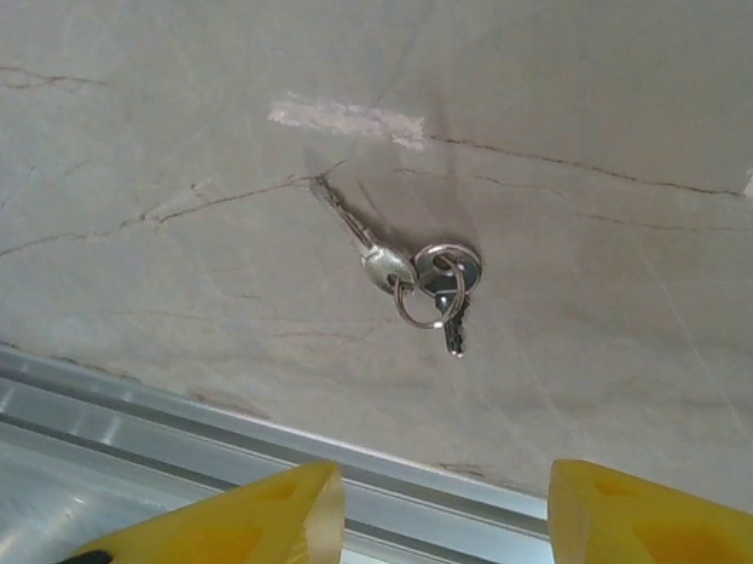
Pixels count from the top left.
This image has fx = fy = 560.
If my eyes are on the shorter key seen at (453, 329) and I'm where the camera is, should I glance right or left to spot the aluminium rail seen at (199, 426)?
left
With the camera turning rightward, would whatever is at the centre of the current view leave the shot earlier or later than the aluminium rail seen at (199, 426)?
later
